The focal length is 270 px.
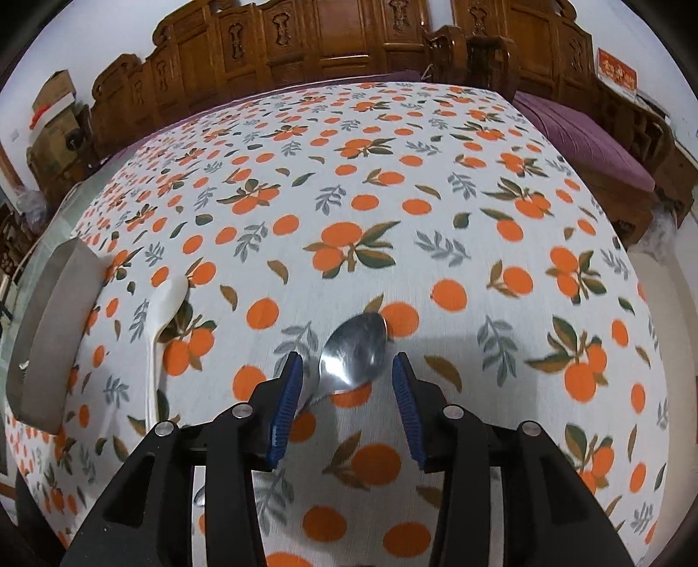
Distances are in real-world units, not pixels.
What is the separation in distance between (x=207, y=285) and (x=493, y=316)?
0.19m

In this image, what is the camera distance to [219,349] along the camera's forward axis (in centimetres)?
14.5

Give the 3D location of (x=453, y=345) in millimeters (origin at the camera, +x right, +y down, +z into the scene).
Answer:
(55, 26, 130)

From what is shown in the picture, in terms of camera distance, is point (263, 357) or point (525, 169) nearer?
point (263, 357)

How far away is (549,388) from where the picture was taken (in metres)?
0.11

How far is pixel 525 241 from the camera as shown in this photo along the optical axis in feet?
0.52

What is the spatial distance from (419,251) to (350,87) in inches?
16.70

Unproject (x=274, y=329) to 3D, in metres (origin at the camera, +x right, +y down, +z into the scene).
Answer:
(-0.042, 0.020, 0.148)

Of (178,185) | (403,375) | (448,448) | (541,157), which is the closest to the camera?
(448,448)

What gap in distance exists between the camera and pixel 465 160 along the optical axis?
0.713 feet

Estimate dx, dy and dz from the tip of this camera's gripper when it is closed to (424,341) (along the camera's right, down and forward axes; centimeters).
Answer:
(3.9, -1.2, 0.4)

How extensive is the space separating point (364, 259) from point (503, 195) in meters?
0.14

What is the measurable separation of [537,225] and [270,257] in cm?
20.2

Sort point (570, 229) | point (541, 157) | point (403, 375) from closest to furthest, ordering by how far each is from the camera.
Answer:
1. point (403, 375)
2. point (570, 229)
3. point (541, 157)

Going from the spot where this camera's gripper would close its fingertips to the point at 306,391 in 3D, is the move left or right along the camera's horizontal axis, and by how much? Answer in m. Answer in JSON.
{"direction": "left", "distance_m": 0.022}

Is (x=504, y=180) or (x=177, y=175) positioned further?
(x=177, y=175)

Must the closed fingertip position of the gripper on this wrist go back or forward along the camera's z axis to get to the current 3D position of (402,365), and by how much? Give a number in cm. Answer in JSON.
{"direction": "back", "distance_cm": 2.1}

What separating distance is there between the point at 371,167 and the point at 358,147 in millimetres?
45

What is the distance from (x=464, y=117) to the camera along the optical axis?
27.7cm

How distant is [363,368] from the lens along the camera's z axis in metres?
0.12

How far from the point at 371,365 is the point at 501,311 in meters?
0.08

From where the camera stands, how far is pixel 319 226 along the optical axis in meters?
0.19

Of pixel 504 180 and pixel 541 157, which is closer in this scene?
pixel 504 180

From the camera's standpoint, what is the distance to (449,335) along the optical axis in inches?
5.25

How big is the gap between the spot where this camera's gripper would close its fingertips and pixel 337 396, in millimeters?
15

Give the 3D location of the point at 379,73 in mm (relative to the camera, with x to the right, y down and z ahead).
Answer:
(128, -878, 796)

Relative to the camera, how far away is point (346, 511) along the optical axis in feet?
0.30
